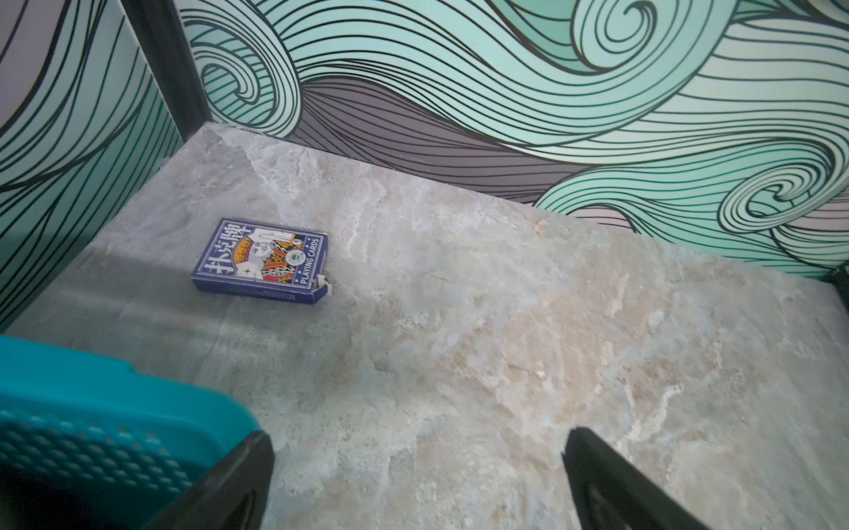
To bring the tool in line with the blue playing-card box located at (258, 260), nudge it left.
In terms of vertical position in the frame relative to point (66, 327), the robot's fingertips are further down.
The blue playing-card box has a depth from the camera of 23.9 centimetres.
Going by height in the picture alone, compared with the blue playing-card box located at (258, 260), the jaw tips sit lower.
